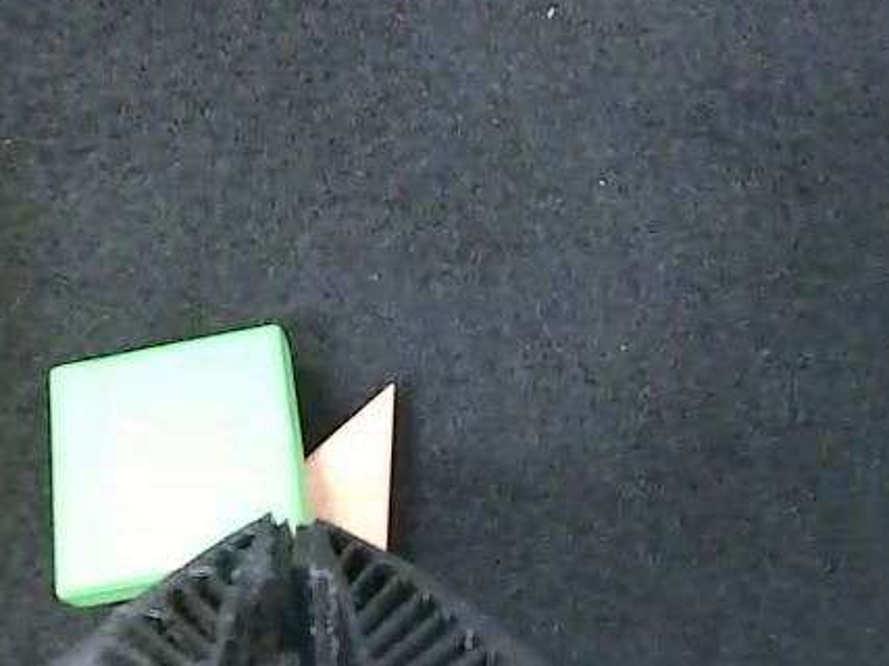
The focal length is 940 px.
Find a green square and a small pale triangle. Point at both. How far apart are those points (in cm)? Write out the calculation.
Green square: pixel (171, 456), depth ≈ 13.2 cm
Small pale triangle: pixel (359, 481), depth ≈ 13.9 cm
Difference across the image ≈ 2.6 cm
Depth difference = 13.9 - 13.2 = 0.7 cm
Straight-line distance = sqrt(difference across the image^2 + depth difference^2) = sqrt(2.6^2 + 0.7^2) = 2.7 cm
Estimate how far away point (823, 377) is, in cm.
15.3
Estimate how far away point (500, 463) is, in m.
0.149
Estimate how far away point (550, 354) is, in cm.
15.1
